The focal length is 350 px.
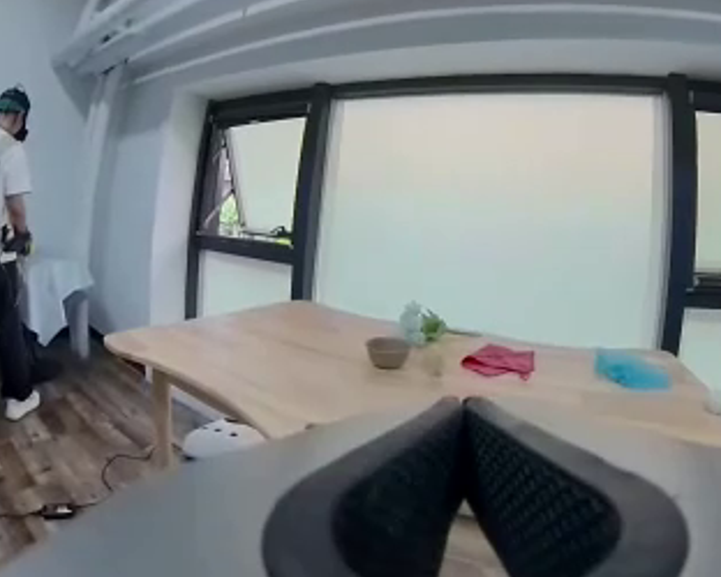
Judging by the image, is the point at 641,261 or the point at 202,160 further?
the point at 202,160

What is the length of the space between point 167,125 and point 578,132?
2.170 meters

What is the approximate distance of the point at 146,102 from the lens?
6.537 feet

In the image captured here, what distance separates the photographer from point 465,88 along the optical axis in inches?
50.78

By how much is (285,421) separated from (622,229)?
4.279 ft

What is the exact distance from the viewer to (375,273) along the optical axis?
1634 mm

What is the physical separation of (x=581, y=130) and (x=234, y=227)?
204.9 cm

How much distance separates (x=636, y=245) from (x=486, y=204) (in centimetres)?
64.4

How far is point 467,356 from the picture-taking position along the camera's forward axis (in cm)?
83.0

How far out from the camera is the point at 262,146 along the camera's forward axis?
6.533 ft

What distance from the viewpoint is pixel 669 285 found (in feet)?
3.105

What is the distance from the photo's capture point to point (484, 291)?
139.3cm

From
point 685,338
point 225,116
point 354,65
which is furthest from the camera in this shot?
point 225,116

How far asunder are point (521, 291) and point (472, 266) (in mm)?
230

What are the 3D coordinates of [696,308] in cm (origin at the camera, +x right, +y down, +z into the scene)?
(121.1, 13.5, 91.9)

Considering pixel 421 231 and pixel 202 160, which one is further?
pixel 202 160

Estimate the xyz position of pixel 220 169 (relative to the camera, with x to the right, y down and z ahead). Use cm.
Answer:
(-92.3, -72.6, 218.0)

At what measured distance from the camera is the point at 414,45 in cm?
108.7

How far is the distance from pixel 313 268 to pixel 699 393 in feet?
5.224

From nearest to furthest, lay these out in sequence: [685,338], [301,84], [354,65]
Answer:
[685,338], [354,65], [301,84]

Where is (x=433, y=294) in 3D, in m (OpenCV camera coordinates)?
(0.311, 0.030, 1.505)

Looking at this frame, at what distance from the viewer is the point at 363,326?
113.9 centimetres

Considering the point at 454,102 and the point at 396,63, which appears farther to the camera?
the point at 454,102
